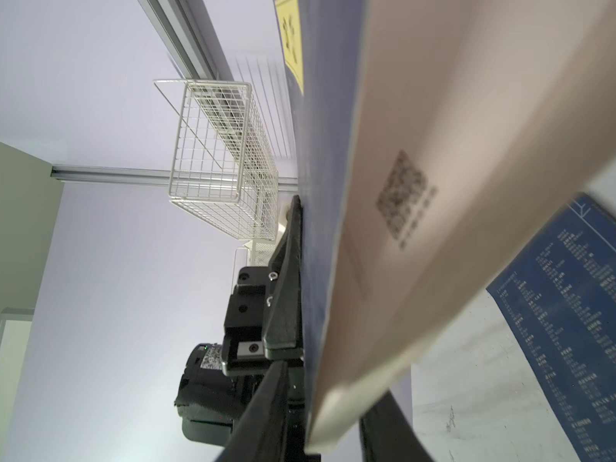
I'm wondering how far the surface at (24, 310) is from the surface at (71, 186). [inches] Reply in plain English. 16.0in
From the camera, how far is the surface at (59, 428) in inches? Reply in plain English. 25.4in.
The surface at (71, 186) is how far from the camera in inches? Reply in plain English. Maybe 28.8in.
